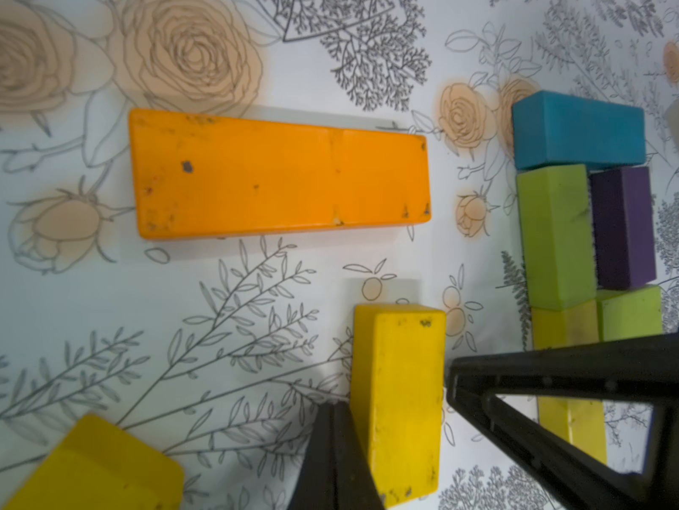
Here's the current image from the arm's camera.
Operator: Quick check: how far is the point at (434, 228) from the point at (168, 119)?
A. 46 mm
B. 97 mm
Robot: B
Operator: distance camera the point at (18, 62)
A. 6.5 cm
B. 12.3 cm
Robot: A
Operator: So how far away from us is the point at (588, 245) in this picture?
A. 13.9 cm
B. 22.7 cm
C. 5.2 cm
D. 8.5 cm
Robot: A
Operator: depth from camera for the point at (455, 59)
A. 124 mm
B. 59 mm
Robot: A
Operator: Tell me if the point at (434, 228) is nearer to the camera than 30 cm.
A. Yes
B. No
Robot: A
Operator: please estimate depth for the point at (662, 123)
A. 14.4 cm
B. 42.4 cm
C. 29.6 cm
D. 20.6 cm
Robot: D
